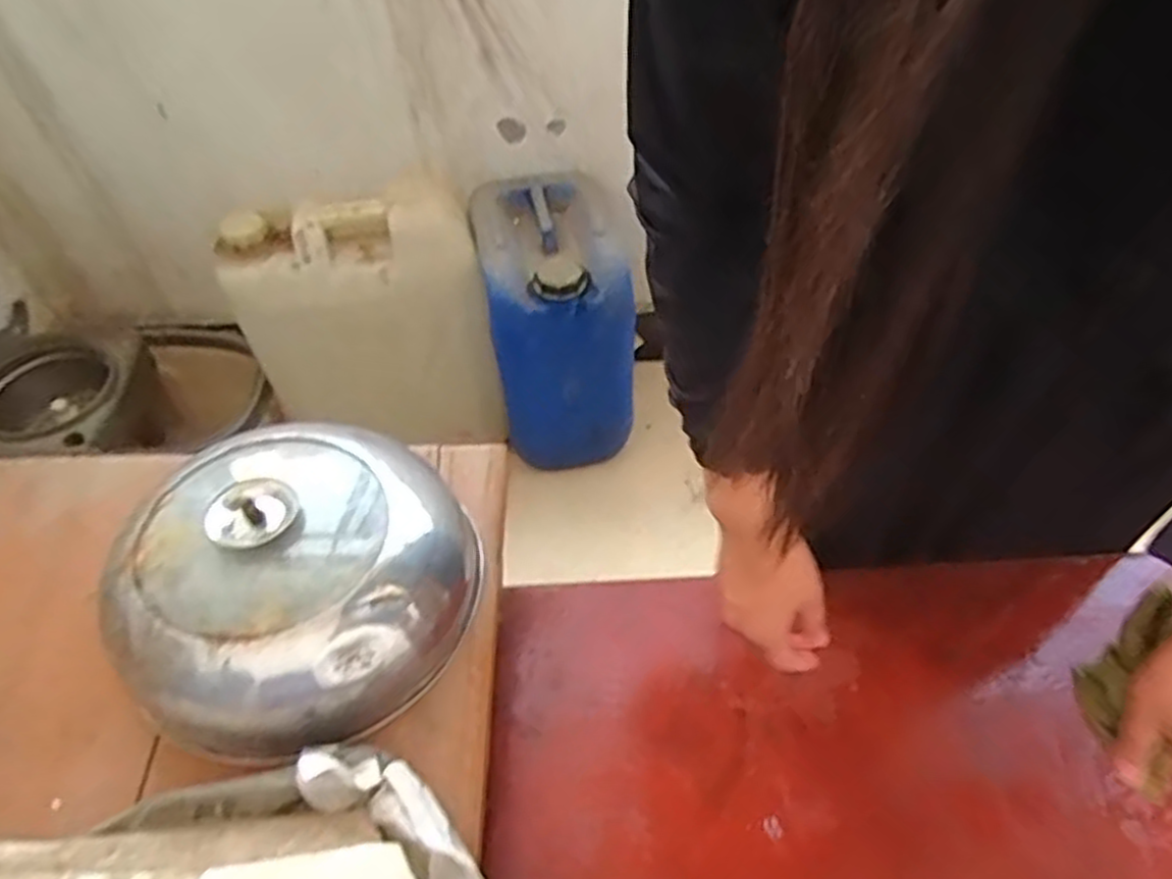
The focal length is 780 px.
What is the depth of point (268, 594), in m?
0.497
